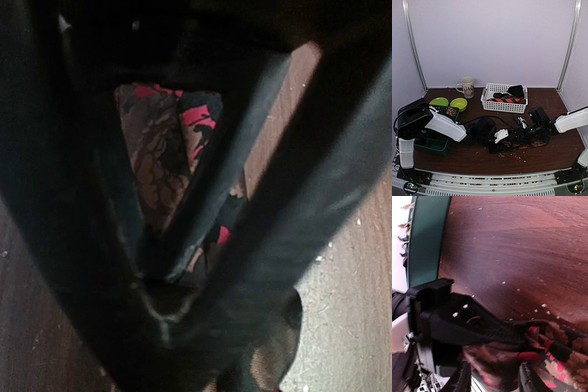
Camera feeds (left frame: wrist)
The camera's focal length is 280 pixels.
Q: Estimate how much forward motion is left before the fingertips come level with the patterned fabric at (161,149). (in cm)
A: 6.6
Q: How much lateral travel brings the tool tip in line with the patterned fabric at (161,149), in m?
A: left: 0.015
